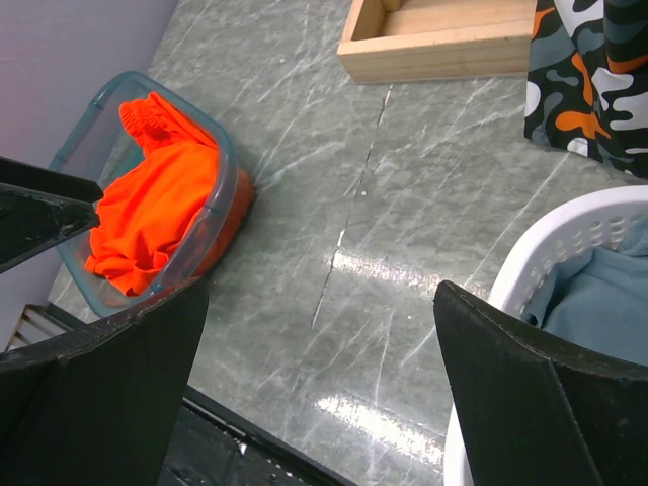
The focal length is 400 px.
Operator: From the wrist camera, does the white basket at pixel 594,220 show up left or right of the gripper?
Robot: Right
Operator: What's the depth to the white basket at pixel 594,220?
Robot: About 0.236 m
